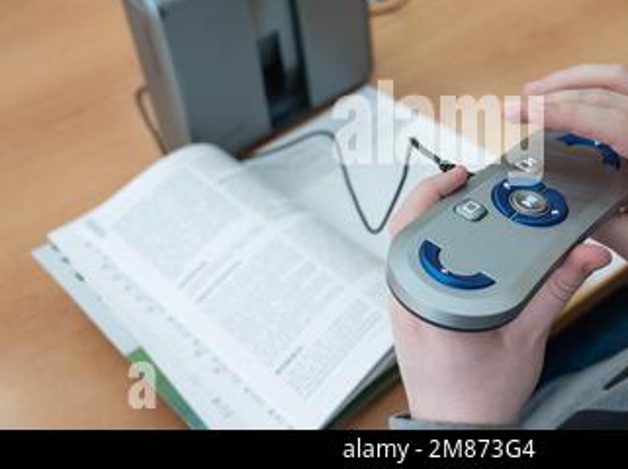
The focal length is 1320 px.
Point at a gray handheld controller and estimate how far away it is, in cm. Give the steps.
Position in the image: (507, 231)
Opposite edges: (403, 305), (617, 153)
Size in pixels = √((617 − 403)² + (305 − 153)²) = 262 px
True size ≈ 16.4 cm
Depth = focal length × true size / size in pixels = 1320 × 16.4 / 262 = 82.6 cm
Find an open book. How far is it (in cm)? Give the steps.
Position in the image: (247, 276)
Opposite edges: (90, 315), (490, 159)
Size in pixels = √((490 − 90)² + (315 − 159)²) = 429 px
True size ≈ 34.4 cm
Depth = focal length × true size / size in pixels = 1320 × 34.4 / 429 = 105.8 cm
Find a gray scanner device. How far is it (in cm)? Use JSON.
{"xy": [251, 8], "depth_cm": 115.5}
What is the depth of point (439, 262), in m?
0.802
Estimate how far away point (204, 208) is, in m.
1.104
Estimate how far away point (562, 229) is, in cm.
83.4
